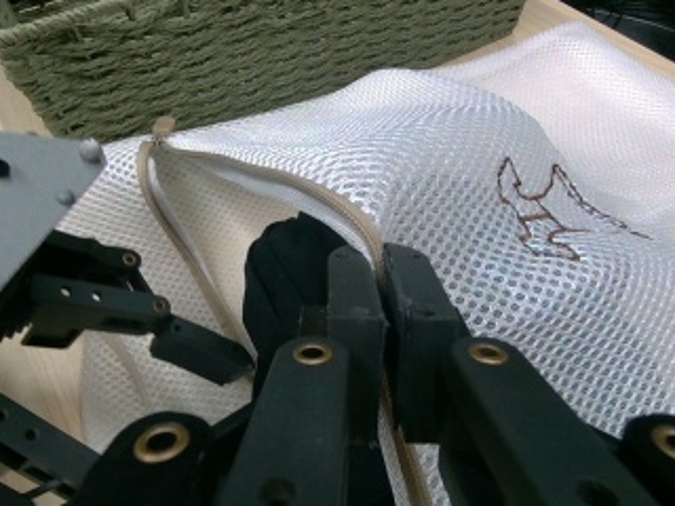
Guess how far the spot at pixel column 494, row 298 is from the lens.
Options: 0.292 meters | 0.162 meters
0.162 meters
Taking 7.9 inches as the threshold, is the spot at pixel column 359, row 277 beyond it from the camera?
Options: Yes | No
No
